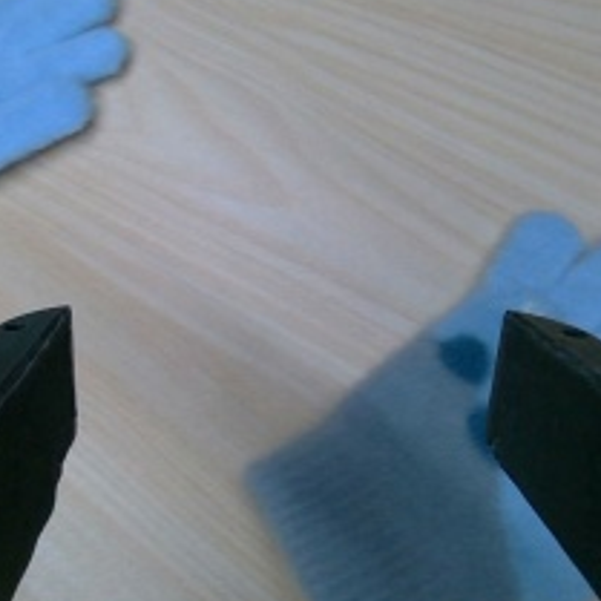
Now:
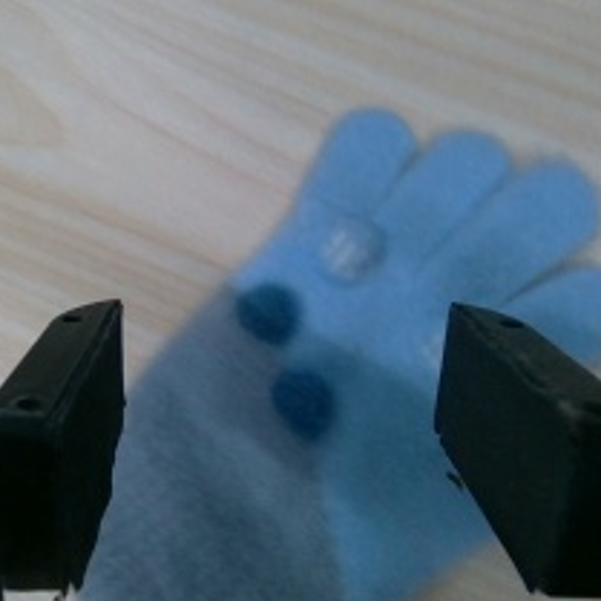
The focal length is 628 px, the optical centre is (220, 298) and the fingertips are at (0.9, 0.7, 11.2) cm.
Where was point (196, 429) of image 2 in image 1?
[397, 445]
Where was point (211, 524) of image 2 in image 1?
[402, 527]
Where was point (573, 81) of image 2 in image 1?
out of view
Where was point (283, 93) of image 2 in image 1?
[472, 190]
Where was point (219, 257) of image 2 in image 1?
[413, 312]
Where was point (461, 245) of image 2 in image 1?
out of view
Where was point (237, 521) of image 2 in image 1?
[429, 530]
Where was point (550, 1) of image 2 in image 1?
out of view
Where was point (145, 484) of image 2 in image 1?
[347, 487]
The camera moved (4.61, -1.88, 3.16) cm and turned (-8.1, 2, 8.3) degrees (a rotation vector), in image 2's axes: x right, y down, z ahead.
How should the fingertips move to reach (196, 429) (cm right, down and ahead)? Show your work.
In image 1: (397, 445)
Lens distortion: small
Corrected for the turn = (397, 445) rotated by (8.1, -2, -8.3) degrees = (383, 329)
Parallax in x = 383 − 196 = 187 px
Pixels from centre = 383 − 220 = 163 px
Depth = (focal length × move right − pixels from centre × move ahead) ÷ parallax = (628 × 4.61 − 163 × 3.16) ÷ 187 = (2895.08 − 515.08) ÷ 187 = 2380 ÷ 187 = 12.7 cm
Right of the camera = (x − centre x) × depth ÷ focal length = (196 − 220) × 12.7 ÷ 628 = -0.5 cm
Down from the camera = (y − centre y) × depth ÷ focal length = (429 − 298) × 12.7 ÷ 628 = 2.6 cm
From the fingertips = (right, down, depth) − fingertips = (-0.5, 2.6, 12.7) − (0.9, 0.7, 11.2) = (-1.4, 1.9, 1.5) cm
If I closed now, would that point be between the fingertips? no
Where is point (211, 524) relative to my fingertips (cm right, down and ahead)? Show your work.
In image 1: (402, 527)
Lens distortion: small
Corrected for the turn = (402, 527) rotated by (8.1, -2, -8.3) degrees = (396, 404)
Parallax in x = 396 − 211 = 185 px
Pixels from centre = 396 − 220 = 176 px
Depth = (focal length × move right − pixels from centre × move ahead) ÷ parallax = (628 × 4.61 − 176 × 3.16) ÷ 185 = (2895.08 − 556.16) ÷ 185 = 2338.92 ÷ 185 = 12.6 cm
Right of the camera = (x − centre x) × depth ÷ focal length = (211 − 220) × 12.6 ÷ 628 = -0.2 cm
Down from the camera = (y − centre y) × depth ÷ focal length = (524 − 298) × 12.6 ÷ 628 = 4.5 cm
From the fingertips = (right, down, depth) − fingertips = (-0.2, 4.5, 12.6) − (0.9, 0.7, 11.2) = (-1.1, 3.8, 1.4) cm
If I closed now, would that point be between the fingertips? no
